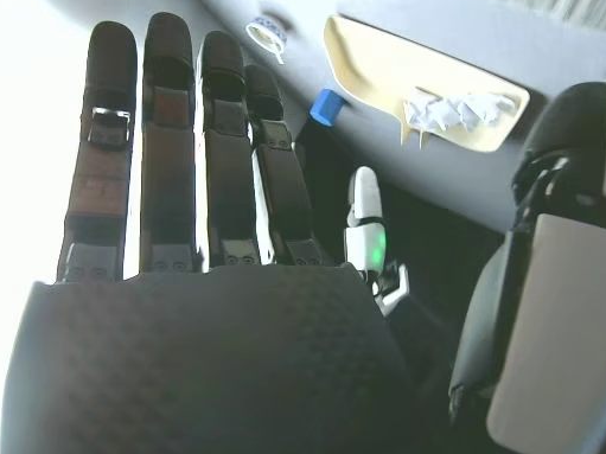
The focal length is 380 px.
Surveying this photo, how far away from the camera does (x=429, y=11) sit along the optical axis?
256 mm

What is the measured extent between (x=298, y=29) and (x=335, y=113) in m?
0.138

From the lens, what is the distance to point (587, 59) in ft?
0.727

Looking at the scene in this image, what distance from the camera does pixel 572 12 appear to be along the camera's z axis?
197 mm

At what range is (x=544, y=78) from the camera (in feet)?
0.843

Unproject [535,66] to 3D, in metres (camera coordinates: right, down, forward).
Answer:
(0.154, -0.107, 0.251)

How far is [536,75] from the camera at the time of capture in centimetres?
25.9

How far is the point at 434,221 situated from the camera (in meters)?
0.740

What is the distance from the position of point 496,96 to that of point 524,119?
0.042m

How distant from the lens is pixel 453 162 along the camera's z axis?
0.501 meters

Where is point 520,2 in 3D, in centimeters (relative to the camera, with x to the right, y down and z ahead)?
(12.1, -12.5, 21.1)

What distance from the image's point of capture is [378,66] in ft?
1.171

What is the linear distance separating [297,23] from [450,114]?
16.7cm

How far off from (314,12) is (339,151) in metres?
0.377

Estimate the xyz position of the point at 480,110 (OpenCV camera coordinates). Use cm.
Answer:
(15.0, -9.8, 32.2)

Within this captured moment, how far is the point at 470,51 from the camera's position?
271mm

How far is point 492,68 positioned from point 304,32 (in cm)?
18.4
